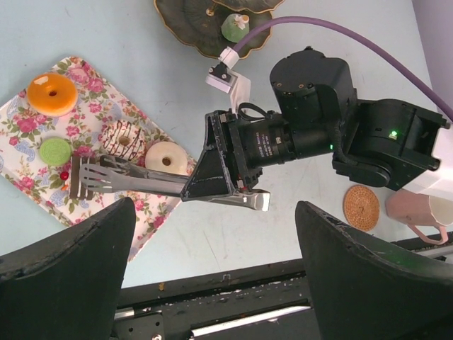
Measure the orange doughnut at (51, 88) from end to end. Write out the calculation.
Actual span ≈ 6.8 cm
Endpoints: (52, 73), (52, 116)
Apparent span = 116 - 73 = 43 px
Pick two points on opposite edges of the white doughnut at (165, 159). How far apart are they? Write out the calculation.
Actual span ≈ 6.8 cm
Endpoints: (146, 153), (187, 160)
Apparent span = sqrt((187 - 146)^2 + (160 - 153)^2) = 42 px
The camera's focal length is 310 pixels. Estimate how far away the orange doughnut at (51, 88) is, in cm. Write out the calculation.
Depth = focal length * actual span / apparent span = 310 * 6.8 / 43 = 49.0 cm
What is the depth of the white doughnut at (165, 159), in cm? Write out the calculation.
Depth = focal length * actual span / apparent span = 310 * 6.8 / 42 = 50.2 cm
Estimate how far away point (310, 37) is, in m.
0.701
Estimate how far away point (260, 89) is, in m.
0.627
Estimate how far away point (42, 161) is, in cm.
46.1
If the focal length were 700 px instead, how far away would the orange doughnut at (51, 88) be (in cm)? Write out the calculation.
Depth = focal length * actual span / apparent span = 700 * 6.8 / 43 = 110.7 cm
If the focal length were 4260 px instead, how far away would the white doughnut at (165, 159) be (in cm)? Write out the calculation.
Depth = focal length * actual span / apparent span = 4260 * 6.8 / 42 = 689.7 cm
